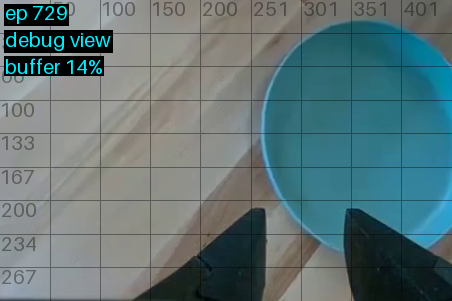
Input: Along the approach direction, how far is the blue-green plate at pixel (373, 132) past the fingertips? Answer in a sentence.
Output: The forward distance from the fingertips along the gripper's axis to the blue-green plate at pixel (373, 132) is 210 millimeters.
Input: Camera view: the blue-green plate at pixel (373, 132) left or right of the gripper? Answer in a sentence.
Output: The side of the gripper that the blue-green plate at pixel (373, 132) is on is the right.
